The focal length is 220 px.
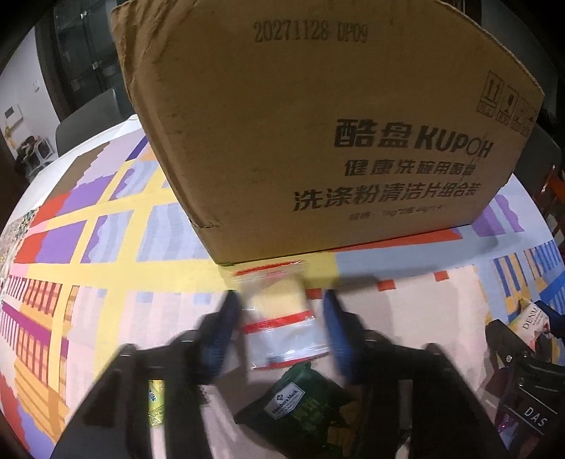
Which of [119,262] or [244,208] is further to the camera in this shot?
[119,262]

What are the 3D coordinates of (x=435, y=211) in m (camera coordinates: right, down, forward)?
(0.107, -0.020, 0.120)

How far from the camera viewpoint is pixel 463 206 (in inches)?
4.70

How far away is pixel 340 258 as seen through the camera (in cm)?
14.2

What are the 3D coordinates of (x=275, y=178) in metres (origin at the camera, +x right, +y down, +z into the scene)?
(-0.002, -0.025, 0.085)

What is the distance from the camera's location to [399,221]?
12.5 cm

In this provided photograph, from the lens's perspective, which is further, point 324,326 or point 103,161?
point 103,161

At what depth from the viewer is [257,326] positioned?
11.2cm

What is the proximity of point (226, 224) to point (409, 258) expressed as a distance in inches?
4.99

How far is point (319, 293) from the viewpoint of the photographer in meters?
0.129

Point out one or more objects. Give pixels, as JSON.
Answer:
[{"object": "clear packet", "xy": [279, 318]}]

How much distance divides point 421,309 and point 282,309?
0.092 m

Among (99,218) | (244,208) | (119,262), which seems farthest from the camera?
(99,218)

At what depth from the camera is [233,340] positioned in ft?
0.378

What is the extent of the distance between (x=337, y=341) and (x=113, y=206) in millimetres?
260

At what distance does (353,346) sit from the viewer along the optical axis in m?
0.074

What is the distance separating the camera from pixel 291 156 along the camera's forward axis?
7.6cm

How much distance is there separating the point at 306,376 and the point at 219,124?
114 mm
